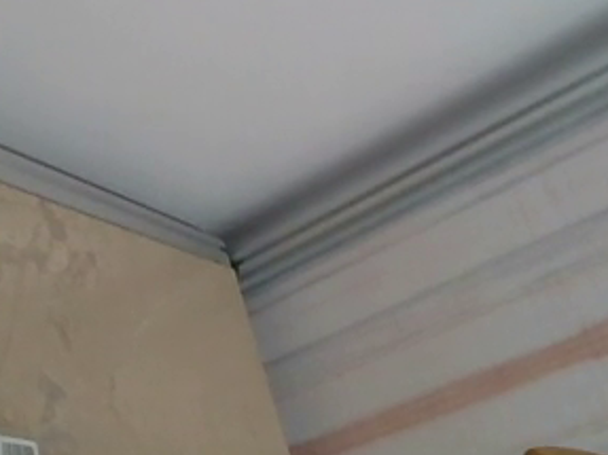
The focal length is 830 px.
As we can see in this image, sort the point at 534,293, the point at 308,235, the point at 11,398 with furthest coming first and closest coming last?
the point at 308,235 → the point at 534,293 → the point at 11,398

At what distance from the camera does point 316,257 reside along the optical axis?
3.541 ft

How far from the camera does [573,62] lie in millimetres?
980

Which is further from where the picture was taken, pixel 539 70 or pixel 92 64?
pixel 539 70

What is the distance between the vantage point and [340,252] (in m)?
1.06

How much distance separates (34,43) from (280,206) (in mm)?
473

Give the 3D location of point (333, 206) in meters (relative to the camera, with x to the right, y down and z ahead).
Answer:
(0.034, -0.028, 1.074)

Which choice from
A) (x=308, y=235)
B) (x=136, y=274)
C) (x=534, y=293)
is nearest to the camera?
(x=136, y=274)

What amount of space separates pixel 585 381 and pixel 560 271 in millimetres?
116

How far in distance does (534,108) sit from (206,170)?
0.38m

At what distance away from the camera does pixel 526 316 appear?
948mm

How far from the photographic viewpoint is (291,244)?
42.98 inches

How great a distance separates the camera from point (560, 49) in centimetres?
98.8

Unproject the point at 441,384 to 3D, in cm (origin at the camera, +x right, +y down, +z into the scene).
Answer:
(14.9, 17.4, 97.2)

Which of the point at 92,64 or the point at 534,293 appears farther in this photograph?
the point at 534,293

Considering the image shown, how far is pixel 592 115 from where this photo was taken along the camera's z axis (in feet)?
3.16

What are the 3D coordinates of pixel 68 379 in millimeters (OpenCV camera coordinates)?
(-198, 129, 680)

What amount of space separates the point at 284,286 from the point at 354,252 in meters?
0.10

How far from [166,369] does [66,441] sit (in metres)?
0.18

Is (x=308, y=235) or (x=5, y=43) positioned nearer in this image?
(x=5, y=43)

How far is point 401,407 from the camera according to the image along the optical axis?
98.5cm

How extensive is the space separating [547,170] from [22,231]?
0.58 meters

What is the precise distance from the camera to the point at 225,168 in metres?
1.01
